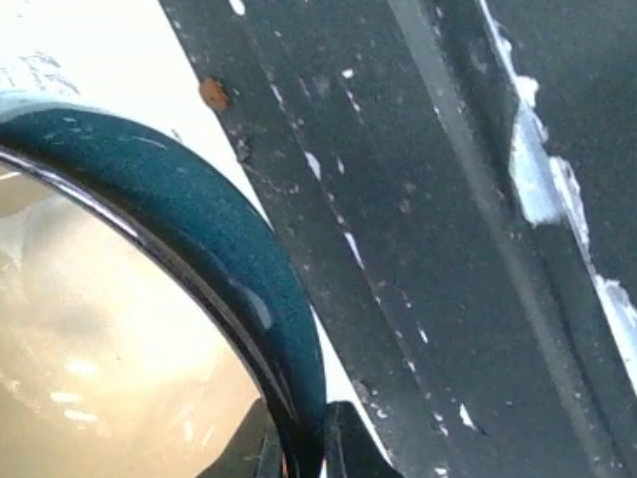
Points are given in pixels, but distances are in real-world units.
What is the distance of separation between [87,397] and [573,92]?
0.131 m

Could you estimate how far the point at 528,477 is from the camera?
0.210 m

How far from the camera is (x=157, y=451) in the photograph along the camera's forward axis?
0.175 meters

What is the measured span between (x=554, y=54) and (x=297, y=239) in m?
0.091

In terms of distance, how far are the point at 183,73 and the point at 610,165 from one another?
11.5 centimetres

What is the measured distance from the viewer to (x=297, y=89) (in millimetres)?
192

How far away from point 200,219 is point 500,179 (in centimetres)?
8.1

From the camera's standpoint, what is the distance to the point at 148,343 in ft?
0.562

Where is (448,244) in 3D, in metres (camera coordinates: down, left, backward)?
(0.002, -0.033, -0.190)

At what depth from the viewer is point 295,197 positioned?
0.212m

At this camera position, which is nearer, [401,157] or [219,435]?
[219,435]

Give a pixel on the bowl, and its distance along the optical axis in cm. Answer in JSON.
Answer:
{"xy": [16, 339], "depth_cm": 17.9}

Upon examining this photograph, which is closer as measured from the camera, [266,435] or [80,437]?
[266,435]

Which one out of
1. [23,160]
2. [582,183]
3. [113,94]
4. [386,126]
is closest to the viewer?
[23,160]

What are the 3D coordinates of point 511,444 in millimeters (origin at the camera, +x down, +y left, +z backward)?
(58, -55, -208)

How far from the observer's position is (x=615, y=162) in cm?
15.9

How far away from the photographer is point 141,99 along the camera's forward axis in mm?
220

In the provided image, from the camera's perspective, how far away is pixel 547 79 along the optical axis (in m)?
0.159
